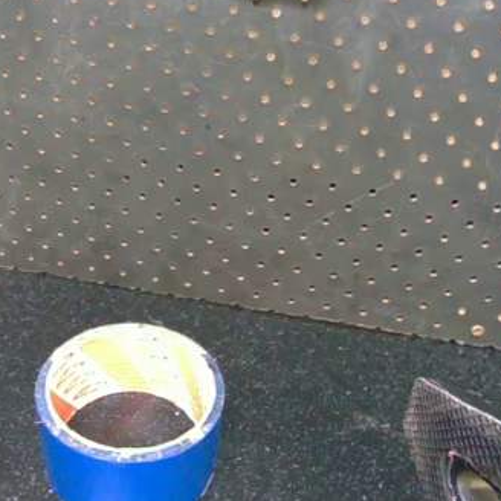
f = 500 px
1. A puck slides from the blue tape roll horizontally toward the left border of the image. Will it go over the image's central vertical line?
No.
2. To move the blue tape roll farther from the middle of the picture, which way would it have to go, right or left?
Left.
